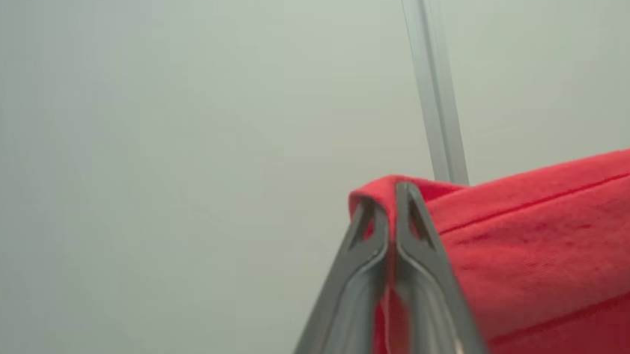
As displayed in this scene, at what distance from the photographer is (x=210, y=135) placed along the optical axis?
2.134 ft

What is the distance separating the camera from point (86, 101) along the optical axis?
2.105ft

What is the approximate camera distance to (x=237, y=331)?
661 millimetres

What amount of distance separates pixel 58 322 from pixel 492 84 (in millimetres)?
861

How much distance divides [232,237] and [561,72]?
2.329ft

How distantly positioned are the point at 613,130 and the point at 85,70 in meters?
0.993

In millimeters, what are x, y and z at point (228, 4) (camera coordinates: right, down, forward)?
(-142, -289, 642)

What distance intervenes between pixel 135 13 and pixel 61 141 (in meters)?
0.236

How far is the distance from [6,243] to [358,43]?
2.147ft

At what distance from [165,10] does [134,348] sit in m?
0.560

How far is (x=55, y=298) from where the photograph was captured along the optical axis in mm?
648

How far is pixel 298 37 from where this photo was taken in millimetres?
649

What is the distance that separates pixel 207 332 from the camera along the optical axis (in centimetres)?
65.9

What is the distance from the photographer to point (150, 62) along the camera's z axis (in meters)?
0.643

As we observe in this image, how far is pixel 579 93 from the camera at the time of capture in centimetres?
67.0

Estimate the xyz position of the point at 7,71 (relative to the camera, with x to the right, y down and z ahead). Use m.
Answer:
(-0.474, -0.165, 0.635)

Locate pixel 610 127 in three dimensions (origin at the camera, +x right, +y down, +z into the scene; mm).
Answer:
(624, -106, 676)

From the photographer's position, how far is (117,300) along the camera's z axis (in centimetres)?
65.2
